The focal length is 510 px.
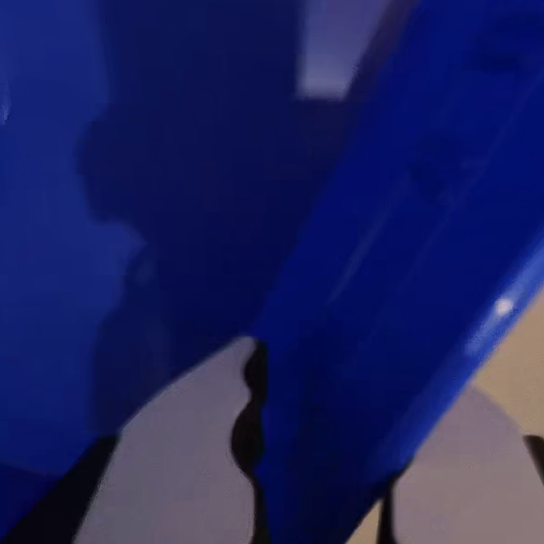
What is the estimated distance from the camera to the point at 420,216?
0.103m

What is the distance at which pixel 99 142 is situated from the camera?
16.3 centimetres

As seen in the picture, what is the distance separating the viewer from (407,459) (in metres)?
0.082

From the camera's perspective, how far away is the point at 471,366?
7.6 cm

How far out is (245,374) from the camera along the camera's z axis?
0.114 metres

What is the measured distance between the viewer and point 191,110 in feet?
0.522
